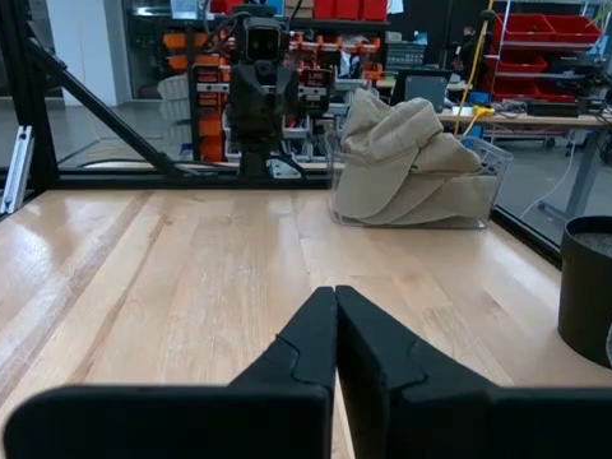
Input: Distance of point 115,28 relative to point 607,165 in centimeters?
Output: About 492 centimeters apart.
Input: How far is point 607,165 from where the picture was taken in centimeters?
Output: The camera is 364 centimeters from point 607,165.
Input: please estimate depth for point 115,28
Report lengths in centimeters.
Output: That's 428 centimeters.
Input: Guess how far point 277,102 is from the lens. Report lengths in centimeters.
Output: Around 51 centimeters.
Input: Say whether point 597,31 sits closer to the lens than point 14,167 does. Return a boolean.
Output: false
